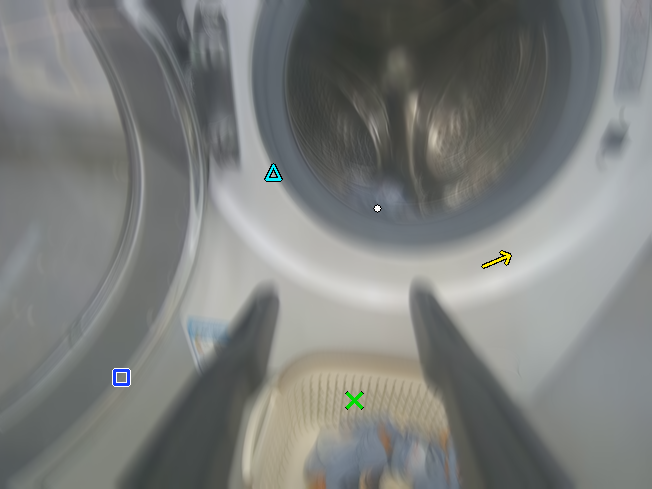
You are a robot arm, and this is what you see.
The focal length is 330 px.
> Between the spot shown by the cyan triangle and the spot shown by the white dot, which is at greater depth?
The spot shown by the white dot
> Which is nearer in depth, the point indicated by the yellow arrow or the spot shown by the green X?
The point indicated by the yellow arrow
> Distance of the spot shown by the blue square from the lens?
7.4 inches
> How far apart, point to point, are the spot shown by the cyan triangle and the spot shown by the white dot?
5.8 inches
